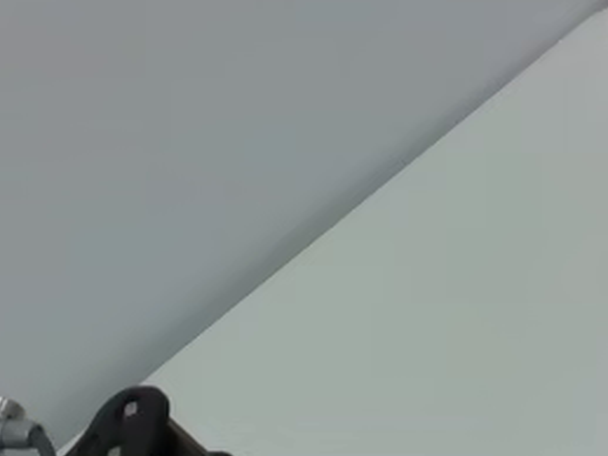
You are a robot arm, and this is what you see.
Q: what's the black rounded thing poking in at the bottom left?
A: probably part of the gripper
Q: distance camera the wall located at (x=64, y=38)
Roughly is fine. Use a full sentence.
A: In this image, the depth of the wall located at (x=64, y=38) is roughly 66 centimeters.
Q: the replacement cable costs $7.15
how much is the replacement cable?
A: $7.15
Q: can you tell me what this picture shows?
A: two plain pale grey surfaces meet along a diagonal line, with some dark and grey hardware showing at the bottom left.
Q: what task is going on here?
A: no task is clear, since nothing is being handled in view.
